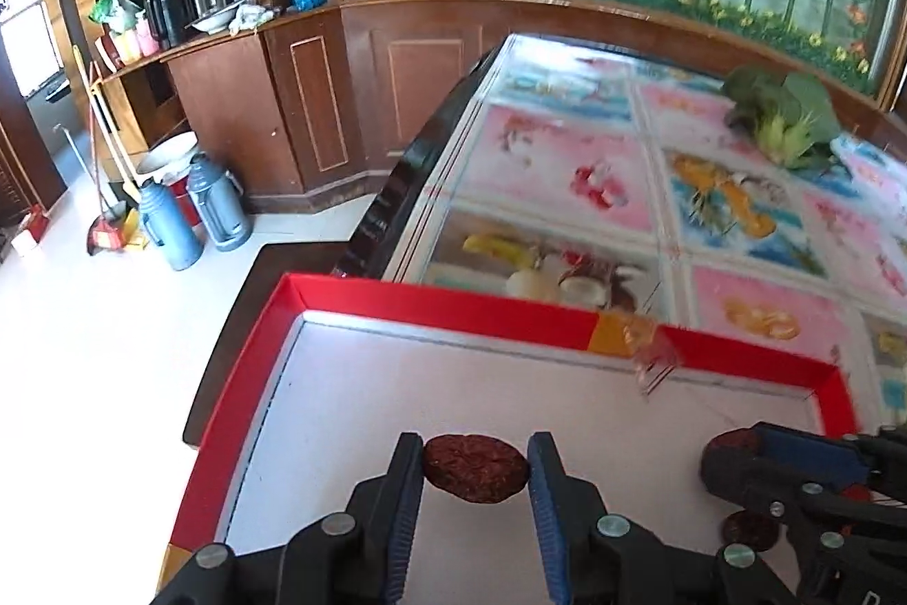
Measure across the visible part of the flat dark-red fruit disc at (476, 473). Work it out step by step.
Real size ≈ 1.9 cm
Opposite edges: (476, 435), (476, 504)
Size in the image = 504 - 435 = 69 px
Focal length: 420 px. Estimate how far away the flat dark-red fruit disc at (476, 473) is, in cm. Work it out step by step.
Depth = focal length * real size / size in the image = 420 * 1.9 / 69 = 11.6 cm
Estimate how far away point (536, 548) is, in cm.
12.9
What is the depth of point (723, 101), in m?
0.38
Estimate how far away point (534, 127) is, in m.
0.30
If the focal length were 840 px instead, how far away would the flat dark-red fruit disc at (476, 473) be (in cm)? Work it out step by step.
Depth = focal length * real size / size in the image = 840 * 1.9 / 69 = 23.1 cm
